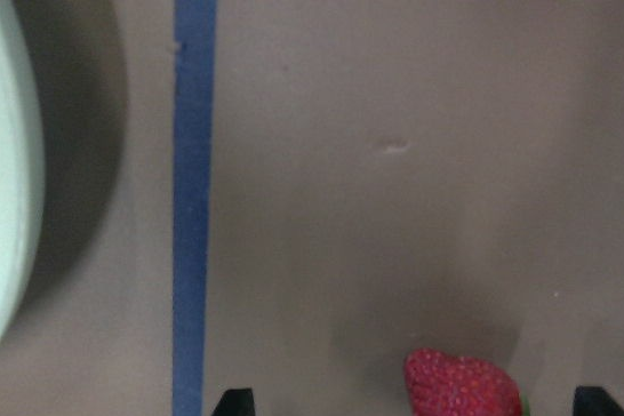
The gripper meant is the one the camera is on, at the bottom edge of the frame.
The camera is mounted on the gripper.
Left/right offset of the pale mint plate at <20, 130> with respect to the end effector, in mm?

Left by 83 millimetres

